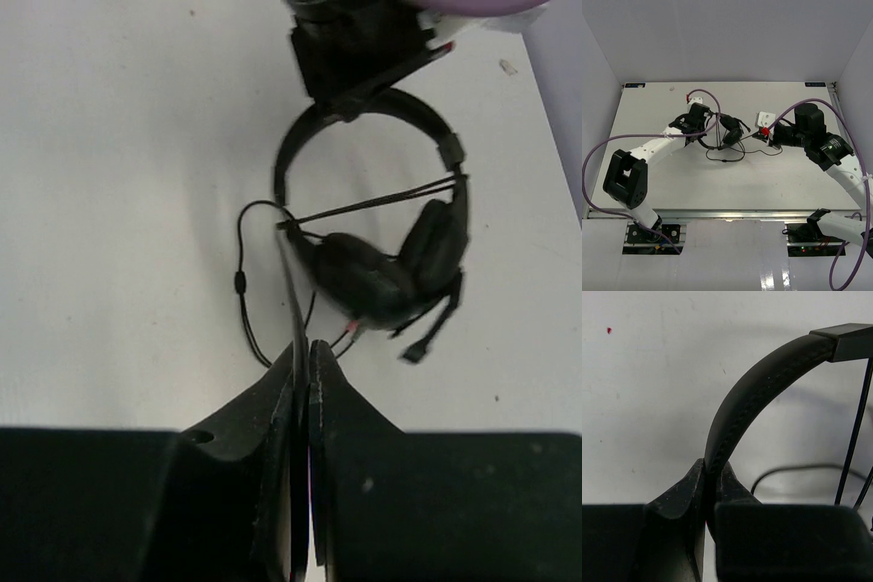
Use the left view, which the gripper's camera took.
Q1. How far left or right should I steer the arm to line up with the earcups @ (365, 273)? Report lengths in inches.
A1. right: 1.2 in

Q2. if the hand moves 9.2 in straight ahead, does it still fall short of the earcups @ (365, 273)
A2. no

